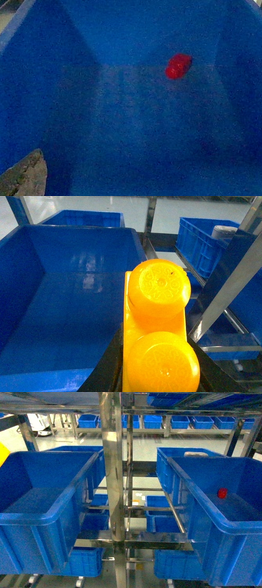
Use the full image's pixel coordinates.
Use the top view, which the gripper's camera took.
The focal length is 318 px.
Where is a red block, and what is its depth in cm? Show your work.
Location: (178, 65)
Endpoints: (168, 61), (187, 71)
Span in pixels = sqrt((187 - 168)**2 + (71 - 61)**2) = 21 px
Physical span ~ 4.3 cm
Distance = focal length * physical span / span in pixels = 318 * 4.3 / 21 = 65.1 cm
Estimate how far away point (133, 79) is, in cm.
61.7
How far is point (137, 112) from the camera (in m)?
0.544
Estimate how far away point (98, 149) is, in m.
0.474
